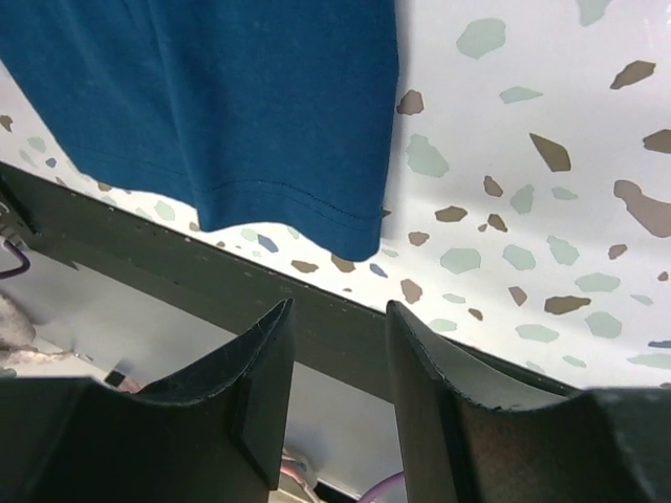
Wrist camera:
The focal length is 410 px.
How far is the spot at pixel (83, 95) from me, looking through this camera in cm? ~20.9 cm
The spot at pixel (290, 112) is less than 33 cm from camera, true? yes
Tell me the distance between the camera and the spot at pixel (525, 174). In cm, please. ~14.7 cm
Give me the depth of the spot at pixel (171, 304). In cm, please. ~36.9 cm
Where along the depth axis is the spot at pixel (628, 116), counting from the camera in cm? ~12.0 cm
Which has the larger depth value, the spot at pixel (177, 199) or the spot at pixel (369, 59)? the spot at pixel (177, 199)
